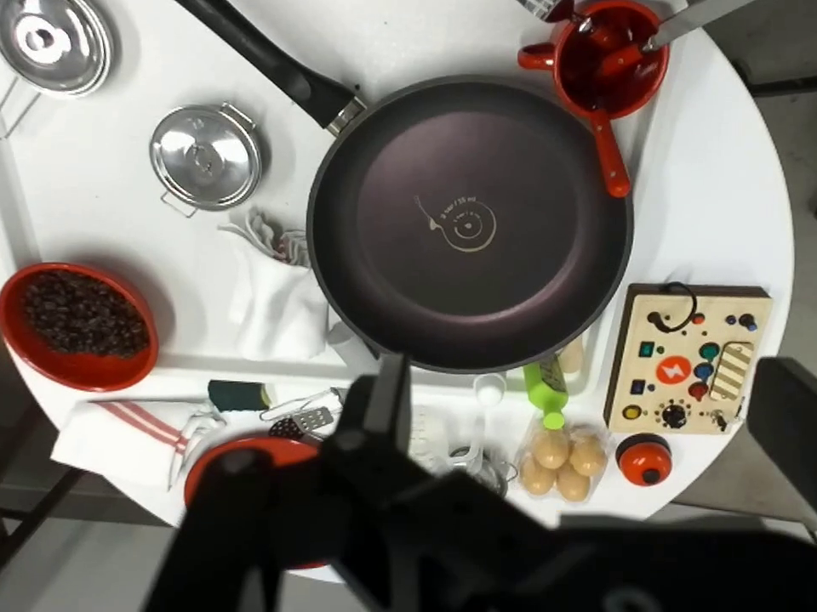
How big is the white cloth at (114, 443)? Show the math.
Actual size ≈ 17.9 cm
Edges: (56, 442), (198, 446)
Size in the image = √((198 - 56)² + (446 - 442)²) = 142 px
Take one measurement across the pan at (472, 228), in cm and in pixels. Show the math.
Actual size ≈ 24.7 cm
Edges: (346, 323), (415, 84)
Size in the image = √((415 - 346)² + (323 - 84)²) = 249 px
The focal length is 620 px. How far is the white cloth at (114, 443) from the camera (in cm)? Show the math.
Depth = focal length · actual size / size in the image = 620 · 17.9 / 142 = 78.2 cm
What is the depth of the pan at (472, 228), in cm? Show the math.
Depth = focal length · actual size / size in the image = 620 · 24.7 / 249 = 61.5 cm
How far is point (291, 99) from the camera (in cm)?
53.6
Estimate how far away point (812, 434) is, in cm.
13.2
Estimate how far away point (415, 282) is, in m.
0.686
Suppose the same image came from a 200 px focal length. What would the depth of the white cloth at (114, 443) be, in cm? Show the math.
Depth = focal length · actual size / size in the image = 200 · 17.9 / 142 = 25.2 cm
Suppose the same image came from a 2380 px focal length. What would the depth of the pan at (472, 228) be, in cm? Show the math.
Depth = focal length · actual size / size in the image = 2380 · 24.7 / 249 = 236.1 cm
